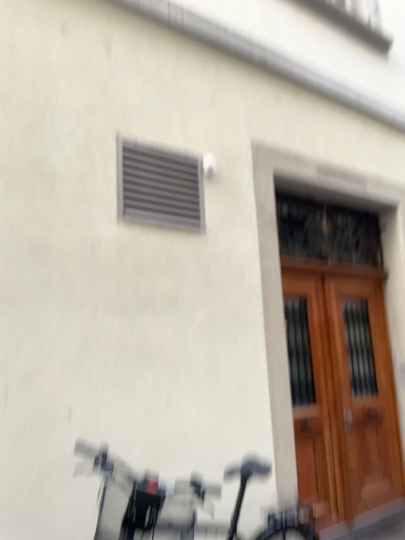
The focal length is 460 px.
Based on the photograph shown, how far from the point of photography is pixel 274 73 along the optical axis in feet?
11.6

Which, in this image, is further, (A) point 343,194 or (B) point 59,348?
(A) point 343,194

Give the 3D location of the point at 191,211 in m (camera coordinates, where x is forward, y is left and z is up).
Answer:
(2.87, 0.07, 0.36)

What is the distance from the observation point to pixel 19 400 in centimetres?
204

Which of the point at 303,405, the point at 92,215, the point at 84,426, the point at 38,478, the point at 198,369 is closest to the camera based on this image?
the point at 38,478

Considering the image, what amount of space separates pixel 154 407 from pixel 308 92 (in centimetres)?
281

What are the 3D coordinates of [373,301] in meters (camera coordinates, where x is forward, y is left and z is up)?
(4.26, -1.58, -0.31)

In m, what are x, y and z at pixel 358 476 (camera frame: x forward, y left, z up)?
(3.71, -1.26, -1.69)

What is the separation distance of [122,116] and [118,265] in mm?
893

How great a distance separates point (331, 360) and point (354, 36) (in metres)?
3.10

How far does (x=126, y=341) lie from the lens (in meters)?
2.40

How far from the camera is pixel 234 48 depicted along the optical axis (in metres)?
3.27

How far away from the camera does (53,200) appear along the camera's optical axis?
7.57 feet

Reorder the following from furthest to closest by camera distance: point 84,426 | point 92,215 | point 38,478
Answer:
point 92,215 → point 84,426 → point 38,478

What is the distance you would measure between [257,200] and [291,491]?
6.25 ft

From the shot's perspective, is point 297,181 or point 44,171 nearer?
point 44,171

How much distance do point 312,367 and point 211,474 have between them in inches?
56.6

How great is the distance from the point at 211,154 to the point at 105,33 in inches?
37.2

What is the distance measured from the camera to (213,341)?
274 centimetres

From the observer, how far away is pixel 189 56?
3082 millimetres

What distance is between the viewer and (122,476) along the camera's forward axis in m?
2.24

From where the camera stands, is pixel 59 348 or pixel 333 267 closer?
pixel 59 348

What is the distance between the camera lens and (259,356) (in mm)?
2916
